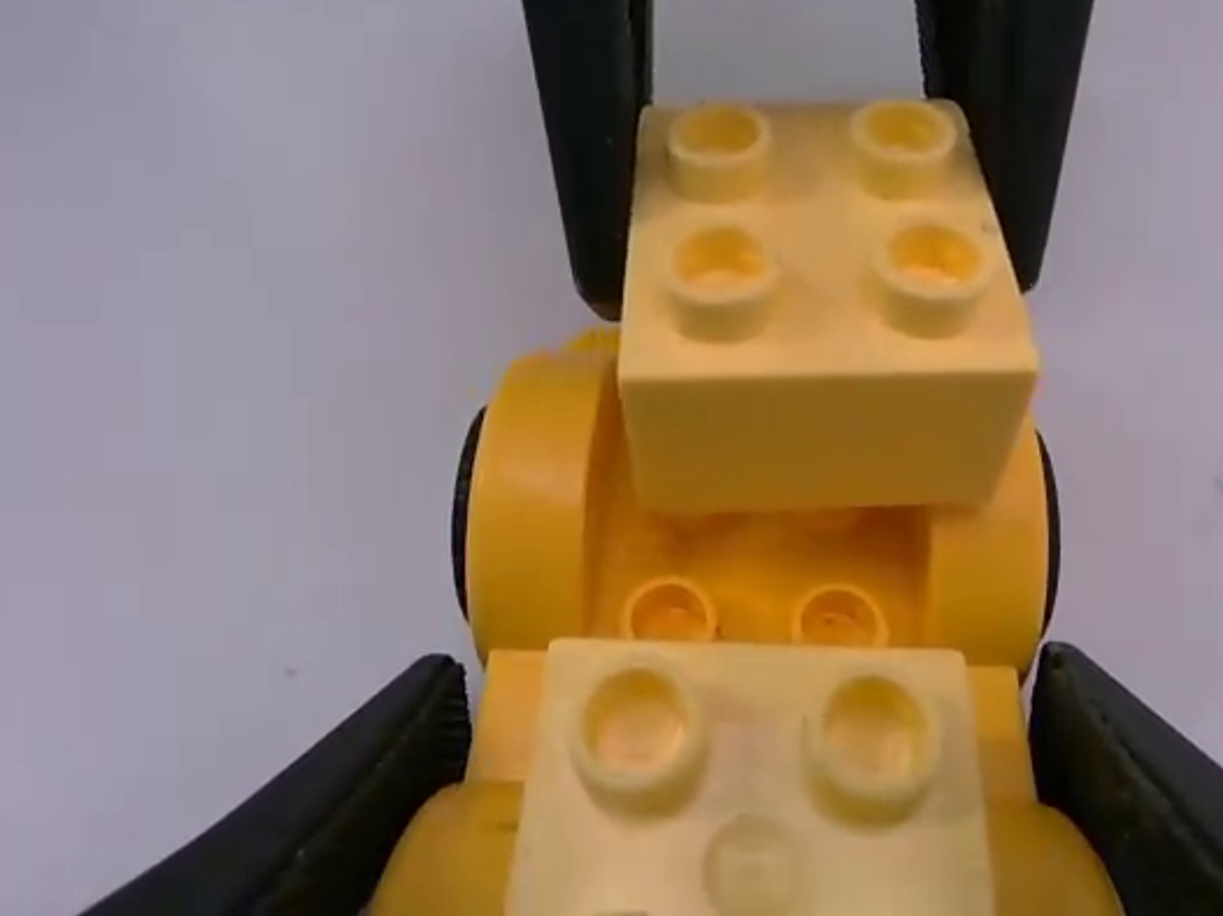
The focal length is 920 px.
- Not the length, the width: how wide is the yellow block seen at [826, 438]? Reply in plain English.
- My estimate is 31 mm.
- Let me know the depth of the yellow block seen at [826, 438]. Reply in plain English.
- It's roughly 72 mm from the lens.
